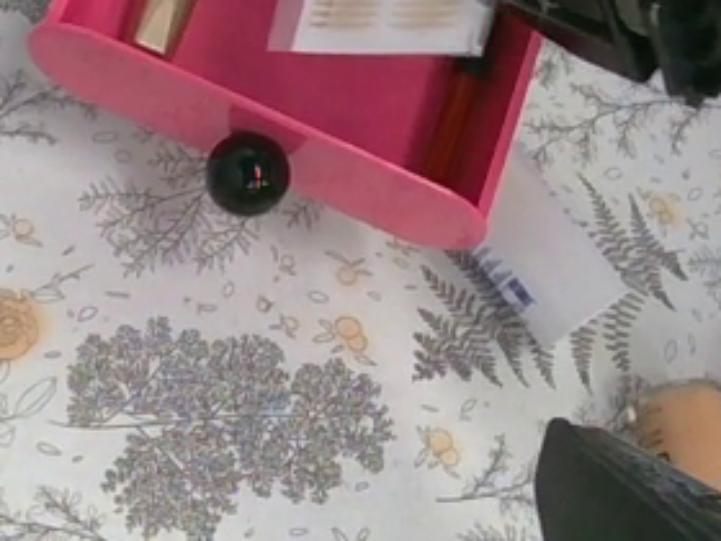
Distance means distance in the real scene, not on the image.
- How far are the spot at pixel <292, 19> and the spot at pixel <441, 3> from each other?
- 48 mm.
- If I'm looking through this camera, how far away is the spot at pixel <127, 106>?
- 403 mm.
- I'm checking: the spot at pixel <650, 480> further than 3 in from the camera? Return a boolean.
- True
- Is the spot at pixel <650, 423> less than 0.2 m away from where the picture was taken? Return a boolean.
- False
